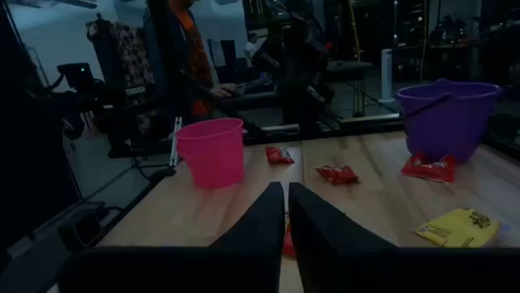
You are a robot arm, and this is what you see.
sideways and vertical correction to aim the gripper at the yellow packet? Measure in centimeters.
Right 22.8 cm; down 14.6 cm

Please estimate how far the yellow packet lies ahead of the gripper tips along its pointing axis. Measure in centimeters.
16.4 cm

